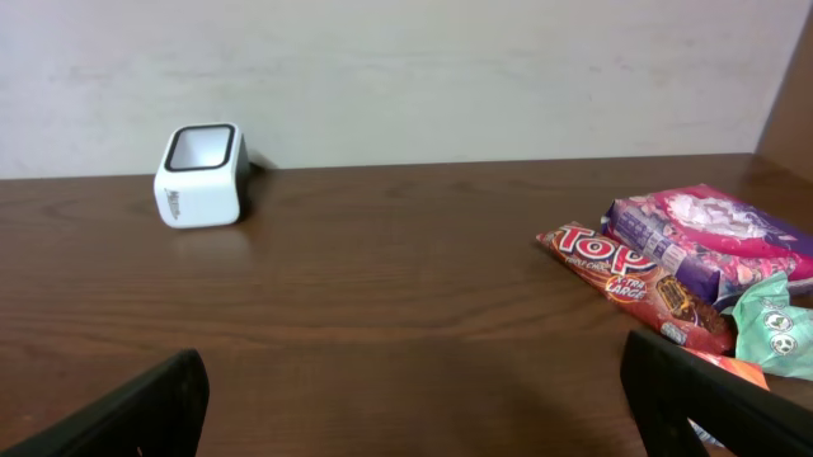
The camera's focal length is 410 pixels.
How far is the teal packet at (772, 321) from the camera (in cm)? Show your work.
True size ≈ 6.7 cm
Edge pixels: (772, 276), (772, 373)
Apparent size = 373 − 276 = 97 px
Depth = focal length × true size ÷ apparent size = 410 × 6.7 ÷ 97 = 28.3 cm
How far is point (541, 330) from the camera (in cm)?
32.5
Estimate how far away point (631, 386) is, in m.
0.092
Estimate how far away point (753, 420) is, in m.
0.060
